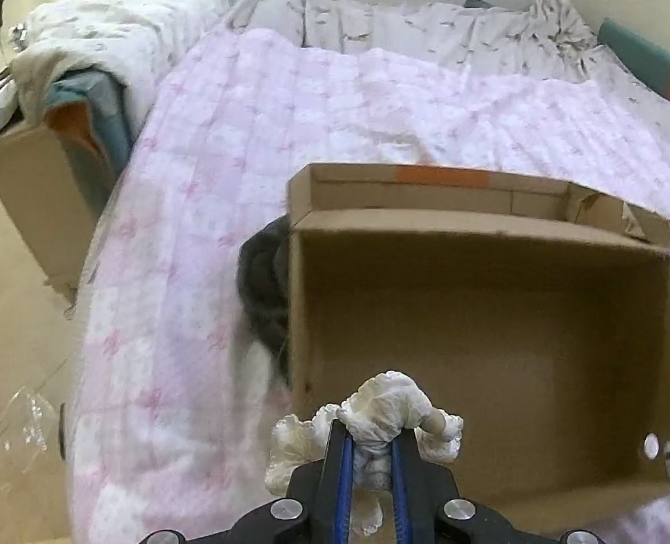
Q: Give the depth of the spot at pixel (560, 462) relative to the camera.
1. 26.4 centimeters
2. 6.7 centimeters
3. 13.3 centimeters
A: 1
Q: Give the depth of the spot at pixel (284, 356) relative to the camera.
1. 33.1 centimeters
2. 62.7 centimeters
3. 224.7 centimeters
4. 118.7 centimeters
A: 1
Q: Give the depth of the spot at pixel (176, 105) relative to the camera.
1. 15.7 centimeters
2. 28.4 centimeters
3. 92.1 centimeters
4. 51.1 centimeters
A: 4
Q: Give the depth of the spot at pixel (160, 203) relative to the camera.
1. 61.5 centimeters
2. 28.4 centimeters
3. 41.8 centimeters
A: 3
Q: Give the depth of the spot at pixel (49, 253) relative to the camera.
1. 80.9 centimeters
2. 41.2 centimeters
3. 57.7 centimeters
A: 1
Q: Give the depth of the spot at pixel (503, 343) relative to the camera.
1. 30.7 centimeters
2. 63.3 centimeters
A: 1
